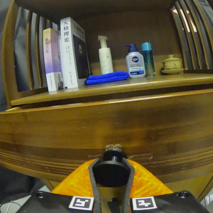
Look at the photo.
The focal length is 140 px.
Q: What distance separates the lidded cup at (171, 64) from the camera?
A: That's 42.1 cm.
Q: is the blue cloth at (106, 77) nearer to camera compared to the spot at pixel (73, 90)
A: no
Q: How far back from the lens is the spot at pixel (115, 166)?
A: The depth is 11.7 cm.
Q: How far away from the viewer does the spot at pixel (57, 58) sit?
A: Approximately 40.3 cm.
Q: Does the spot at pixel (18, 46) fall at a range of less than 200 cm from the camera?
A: yes
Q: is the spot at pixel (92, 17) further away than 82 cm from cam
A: no
